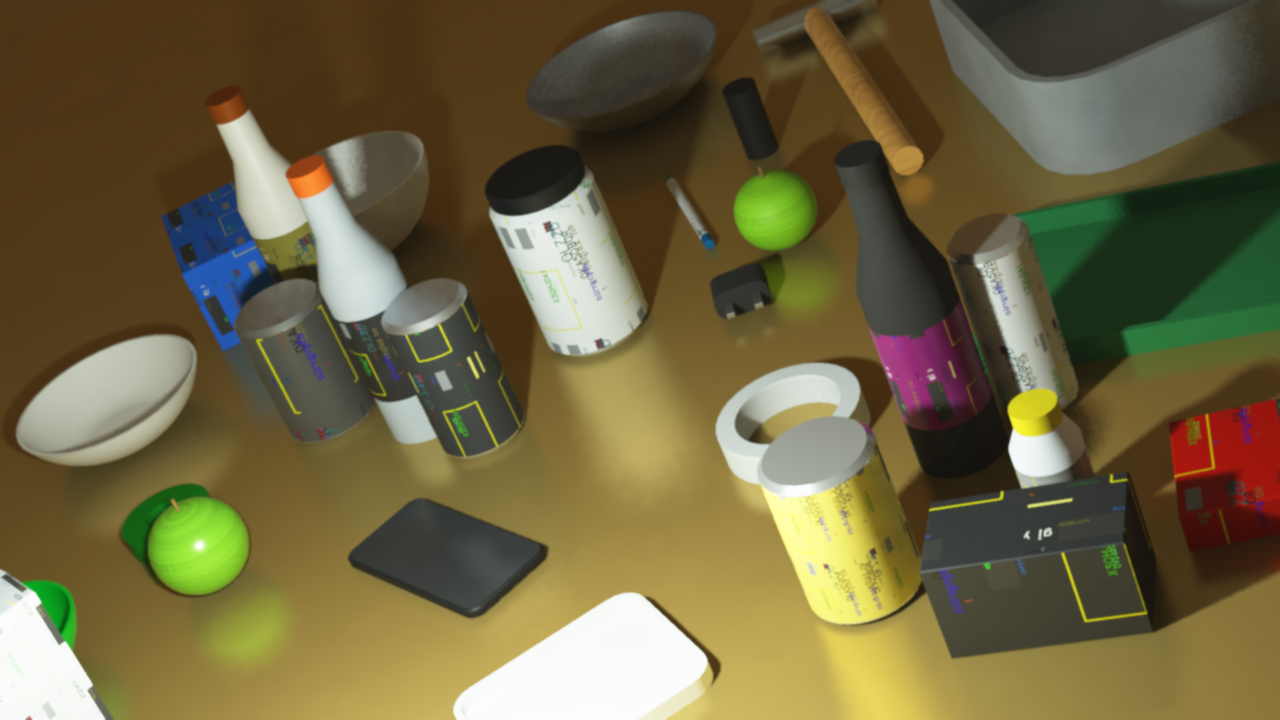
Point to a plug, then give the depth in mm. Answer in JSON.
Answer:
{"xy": [740, 291], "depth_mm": 1833}

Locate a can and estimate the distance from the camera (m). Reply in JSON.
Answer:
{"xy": [453, 368], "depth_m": 1.766}

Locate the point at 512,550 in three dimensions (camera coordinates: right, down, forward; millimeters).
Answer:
(-87, 130, 1682)

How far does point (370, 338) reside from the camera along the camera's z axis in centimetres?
180.6

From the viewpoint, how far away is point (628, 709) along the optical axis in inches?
59.33

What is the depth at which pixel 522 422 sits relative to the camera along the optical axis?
1820 mm

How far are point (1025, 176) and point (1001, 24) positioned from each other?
254 millimetres

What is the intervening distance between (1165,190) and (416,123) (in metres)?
0.837

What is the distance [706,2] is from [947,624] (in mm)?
1030

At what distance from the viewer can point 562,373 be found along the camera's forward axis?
1.866 metres

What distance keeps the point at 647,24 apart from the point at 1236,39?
629mm

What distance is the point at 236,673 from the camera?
1.693m

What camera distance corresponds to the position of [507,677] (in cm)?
157.1

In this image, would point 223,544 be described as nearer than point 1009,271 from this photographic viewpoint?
No

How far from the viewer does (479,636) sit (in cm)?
162.8

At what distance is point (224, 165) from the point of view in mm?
2415

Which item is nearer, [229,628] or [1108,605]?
[1108,605]

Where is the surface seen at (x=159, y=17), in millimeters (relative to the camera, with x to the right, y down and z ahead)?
(-551, -393, 2829)

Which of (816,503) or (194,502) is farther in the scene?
(194,502)
